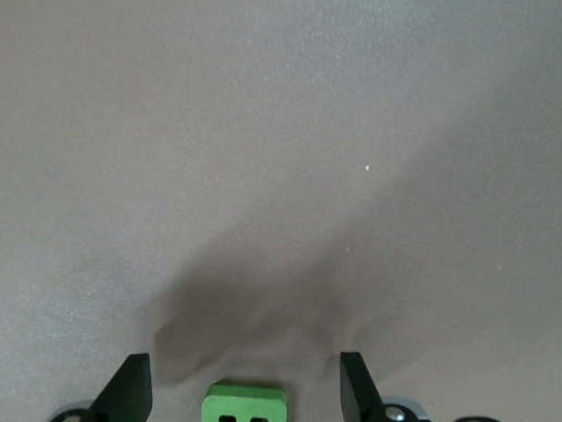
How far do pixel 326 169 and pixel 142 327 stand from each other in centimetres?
9.2

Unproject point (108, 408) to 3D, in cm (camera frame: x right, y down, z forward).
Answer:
(-4.9, 5.6, 11.5)

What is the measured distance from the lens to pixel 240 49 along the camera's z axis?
14.8 cm

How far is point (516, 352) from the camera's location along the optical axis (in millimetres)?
159

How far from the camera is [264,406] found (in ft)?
0.507

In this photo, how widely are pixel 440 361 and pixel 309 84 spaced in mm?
115

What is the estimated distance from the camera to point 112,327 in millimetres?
159

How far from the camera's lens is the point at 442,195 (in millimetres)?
153

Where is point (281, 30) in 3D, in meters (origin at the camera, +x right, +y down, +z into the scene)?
(0.000, -0.064, 0.148)

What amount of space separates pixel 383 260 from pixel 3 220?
144 millimetres

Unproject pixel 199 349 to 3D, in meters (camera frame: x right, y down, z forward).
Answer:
(-0.032, 0.053, 0.160)

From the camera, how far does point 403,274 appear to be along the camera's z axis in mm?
156

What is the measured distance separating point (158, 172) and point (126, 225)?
0.023 metres

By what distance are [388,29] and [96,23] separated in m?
0.104

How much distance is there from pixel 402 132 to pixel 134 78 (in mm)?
99

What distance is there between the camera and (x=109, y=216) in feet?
0.508

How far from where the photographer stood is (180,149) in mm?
152

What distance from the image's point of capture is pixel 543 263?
0.155m
